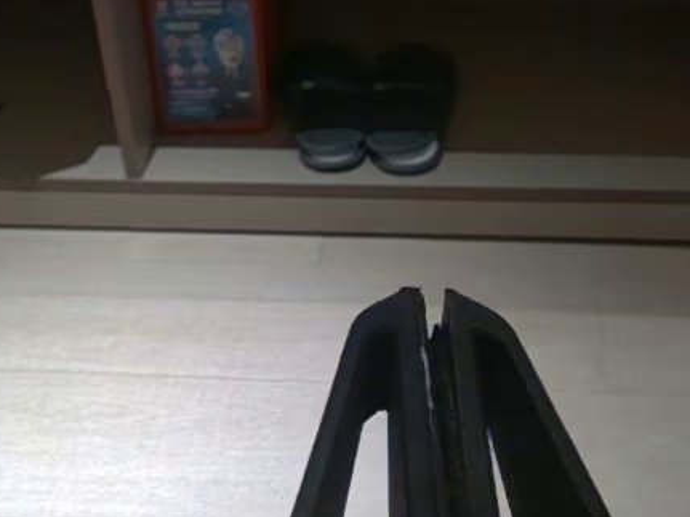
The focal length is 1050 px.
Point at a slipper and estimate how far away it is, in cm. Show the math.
Location: (417, 72)
Endpoints: (372, 105), (449, 115)
Size in the image = √((449 − 372)² + (115 − 105)²) = 78 px
Real size ≈ 9.5 cm
Distance from the camera = focal length × real size ÷ size in the image = 1050 × 9.5 ÷ 78 = 127.9 cm
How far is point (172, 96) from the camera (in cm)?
125.6
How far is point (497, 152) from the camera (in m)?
1.24
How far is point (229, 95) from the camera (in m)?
1.25
